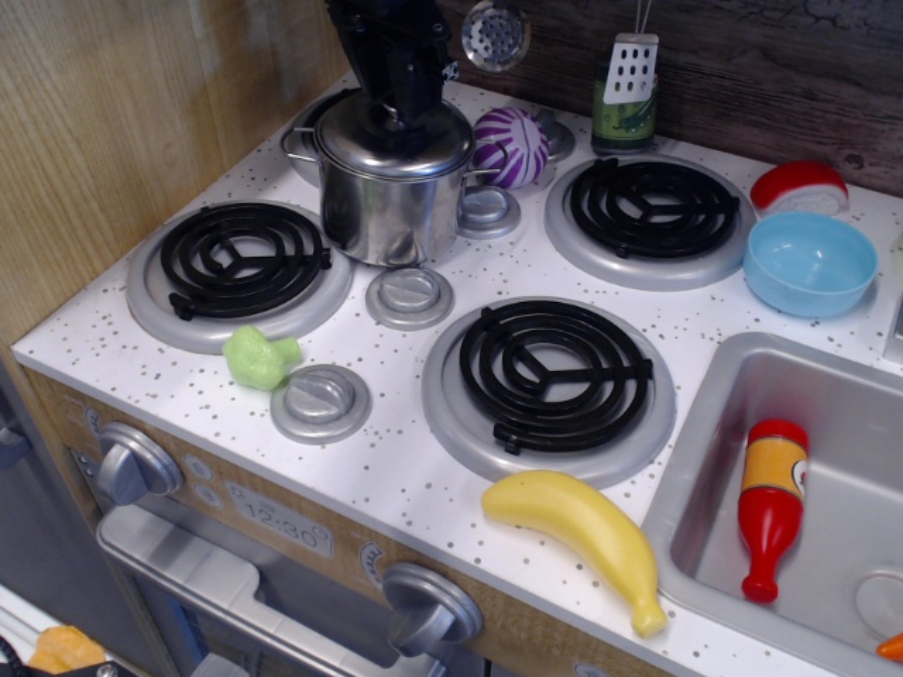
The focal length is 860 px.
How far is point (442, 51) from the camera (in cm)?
43.1
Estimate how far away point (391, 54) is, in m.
0.447
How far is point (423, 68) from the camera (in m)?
0.449
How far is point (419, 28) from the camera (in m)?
0.427
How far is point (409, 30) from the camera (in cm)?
42.8
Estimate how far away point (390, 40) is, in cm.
45.7
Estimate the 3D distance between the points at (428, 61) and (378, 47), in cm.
6.2
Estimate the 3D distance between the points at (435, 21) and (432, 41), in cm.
1.4
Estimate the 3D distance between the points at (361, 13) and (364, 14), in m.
0.002
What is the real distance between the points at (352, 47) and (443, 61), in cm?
6.8
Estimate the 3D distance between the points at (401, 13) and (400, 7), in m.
0.005
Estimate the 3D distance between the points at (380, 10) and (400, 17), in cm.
1.0
